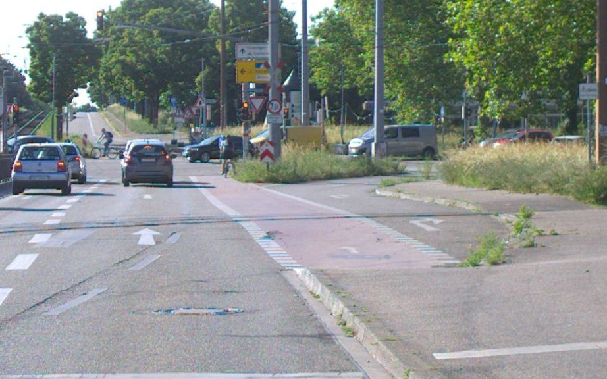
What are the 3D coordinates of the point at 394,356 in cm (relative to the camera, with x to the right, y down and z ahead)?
(61, 111, 1519)

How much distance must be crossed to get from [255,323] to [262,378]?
13.0ft

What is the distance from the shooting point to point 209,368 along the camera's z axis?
14450 mm

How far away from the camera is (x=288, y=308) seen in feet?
62.5

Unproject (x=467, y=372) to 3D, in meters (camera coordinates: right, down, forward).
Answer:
(0.94, 1.05, 13.11)

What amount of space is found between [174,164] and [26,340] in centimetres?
5966

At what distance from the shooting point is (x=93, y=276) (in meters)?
23.4

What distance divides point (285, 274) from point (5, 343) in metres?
7.65

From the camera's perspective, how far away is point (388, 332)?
15847mm

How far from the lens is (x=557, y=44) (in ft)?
198

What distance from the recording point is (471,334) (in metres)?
15.4

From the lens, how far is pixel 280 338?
16535 millimetres

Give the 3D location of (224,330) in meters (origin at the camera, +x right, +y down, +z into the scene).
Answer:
(-0.60, 1.06, 17.06)

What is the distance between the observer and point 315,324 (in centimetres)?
1765

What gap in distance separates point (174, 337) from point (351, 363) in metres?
2.26

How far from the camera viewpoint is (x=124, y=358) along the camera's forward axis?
15.0m
